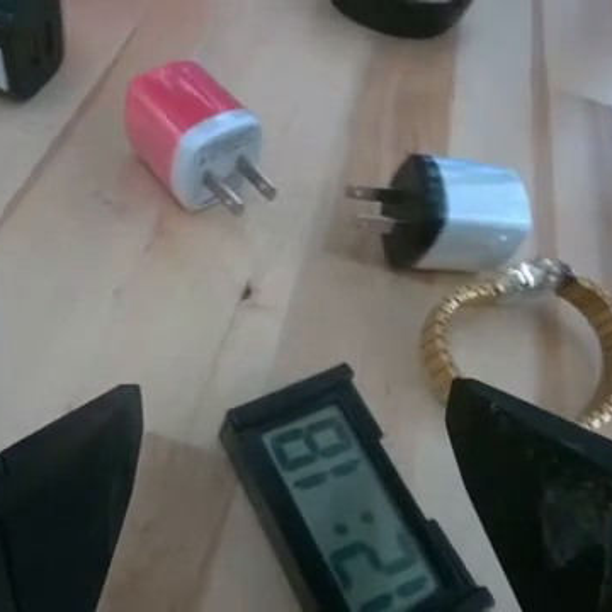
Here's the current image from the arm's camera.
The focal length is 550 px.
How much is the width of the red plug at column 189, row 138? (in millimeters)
45

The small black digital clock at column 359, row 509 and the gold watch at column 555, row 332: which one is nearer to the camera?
small black digital clock

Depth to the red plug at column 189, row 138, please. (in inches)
6.0

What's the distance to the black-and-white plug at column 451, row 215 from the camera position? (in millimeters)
157

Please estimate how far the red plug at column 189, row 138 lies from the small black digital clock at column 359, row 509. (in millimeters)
106

